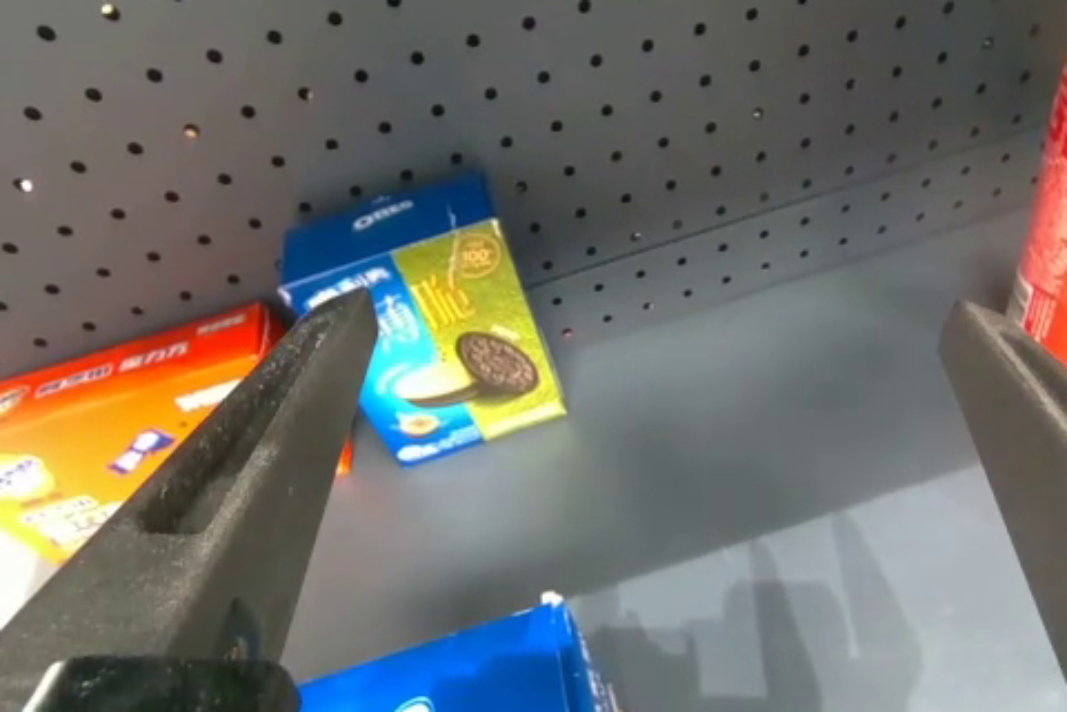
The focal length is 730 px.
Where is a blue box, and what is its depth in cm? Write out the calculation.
Pixel: (459, 383)
Edges: (370, 203), (461, 449)
Apparent size = sqrt((461 - 370)**2 + (449 - 203)**2) = 262 px
Actual size ~ 14.0 cm
Distance = focal length * actual size / apparent size = 730 * 14.0 / 262 = 39.0 cm
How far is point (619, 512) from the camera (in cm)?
36.1
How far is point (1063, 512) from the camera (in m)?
0.092
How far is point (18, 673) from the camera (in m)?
0.062
